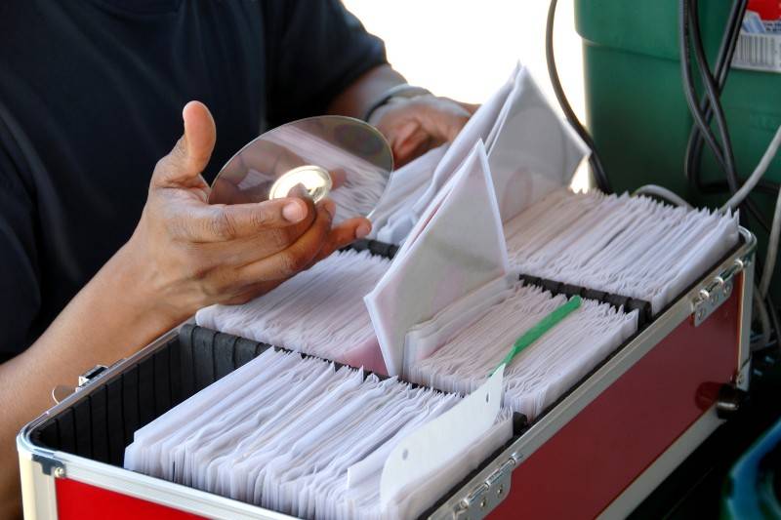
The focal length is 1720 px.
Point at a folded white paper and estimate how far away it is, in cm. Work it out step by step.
Location: (441, 259)
Endpoints: (383, 356), (484, 149)
Size in pixels = sqrt((484 - 383)**2 + (356 - 149)**2) = 230 px
Actual size ~ 13.4 cm
Depth = focal length * actual size / size in pixels = 1720 * 13.4 / 230 = 100.2 cm
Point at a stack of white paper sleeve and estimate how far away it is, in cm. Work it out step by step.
Location: (308, 439)
Endpoints: (136, 436), (505, 442)
Size in pixels = sqrt((505 - 136)**2 + (442 - 436)**2) = 369 px
Actual size ~ 19.3 cm
Depth = focal length * actual size / size in pixels = 1720 * 19.3 / 369 = 90.0 cm
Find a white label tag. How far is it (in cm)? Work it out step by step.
Location: (441, 439)
Endpoints: (380, 492), (504, 371)
Size in pixels = sqrt((504 - 380)**2 + (492 - 371)**2) = 173 px
Actual size ~ 8.6 cm
Depth = focal length * actual size / size in pixels = 1720 * 8.6 / 173 = 85.5 cm
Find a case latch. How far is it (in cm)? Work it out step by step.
Location: (716, 292)
Endpoints: (694, 325), (744, 259)
Size in pixels = sqrt((744 - 694)**2 + (325 - 259)**2) = 83 px
Actual size ~ 5.3 cm
Depth = focal length * actual size / size in pixels = 1720 * 5.3 / 83 = 109.8 cm
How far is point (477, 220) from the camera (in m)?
1.023
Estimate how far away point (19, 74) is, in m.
1.208
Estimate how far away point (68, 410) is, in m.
0.940
